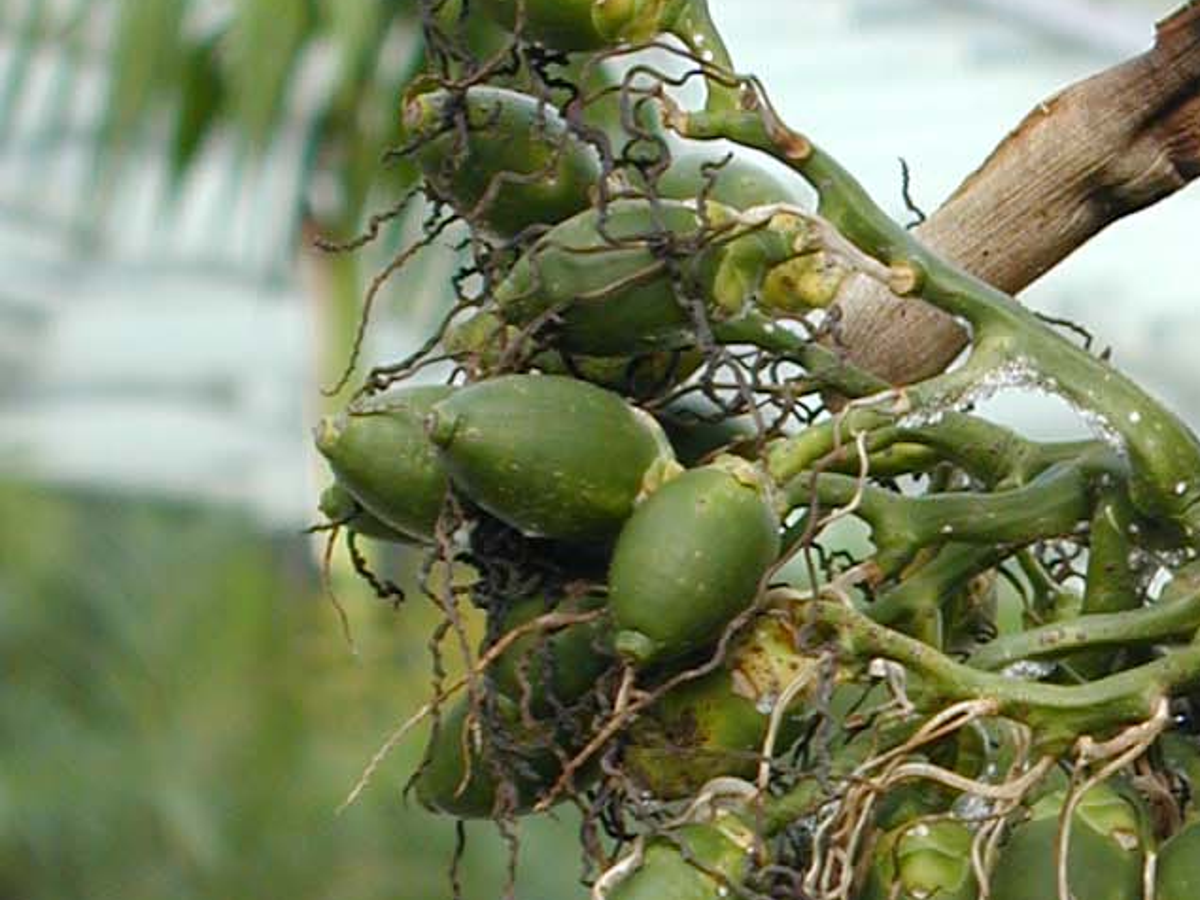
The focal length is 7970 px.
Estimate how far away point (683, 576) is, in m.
1.425
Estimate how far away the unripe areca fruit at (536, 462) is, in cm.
144.0
